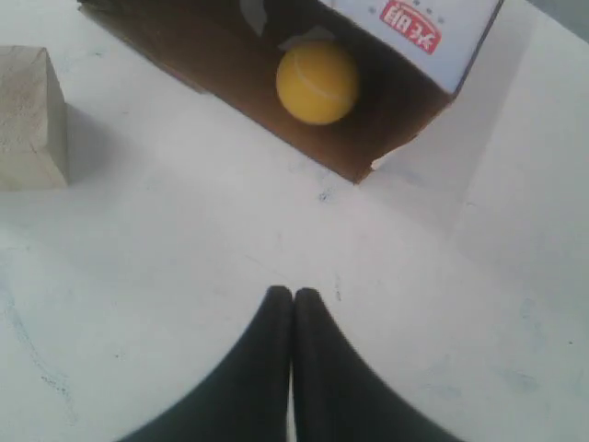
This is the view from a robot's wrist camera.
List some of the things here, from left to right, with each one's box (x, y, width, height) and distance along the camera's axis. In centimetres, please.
- wooden block: [0, 46, 68, 145]; 22.3 cm
- cardboard box: [80, 0, 422, 182]; 21.6 cm
- yellow ball: [277, 41, 83, 84]; 29.7 cm

